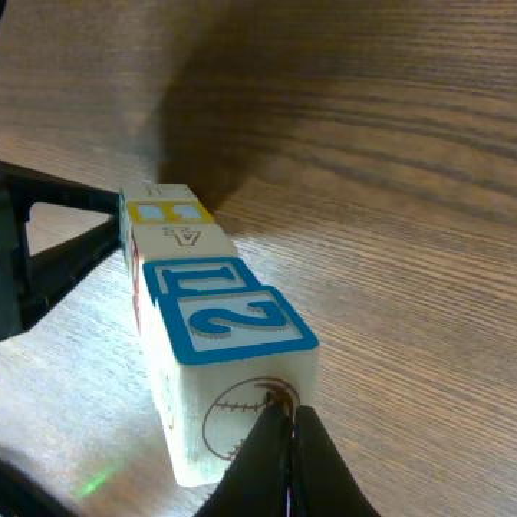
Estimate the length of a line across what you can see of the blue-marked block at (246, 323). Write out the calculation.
Real span ≈ 3.0 cm
Opposite edges: (168, 331), (301, 318)
Span in pixels = sqrt((301 - 168)^2 + (331 - 318)^2) = 134 px
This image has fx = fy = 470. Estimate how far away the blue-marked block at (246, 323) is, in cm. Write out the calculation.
Depth = focal length * real span / span in pixels = 470 * 3.0 / 134 = 10.5 cm
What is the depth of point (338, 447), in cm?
21.6
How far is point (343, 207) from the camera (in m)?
0.184
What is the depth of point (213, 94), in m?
0.201
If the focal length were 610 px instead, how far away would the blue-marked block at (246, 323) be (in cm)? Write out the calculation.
Depth = focal length * real span / span in pixels = 610 * 3.0 / 134 = 13.7 cm
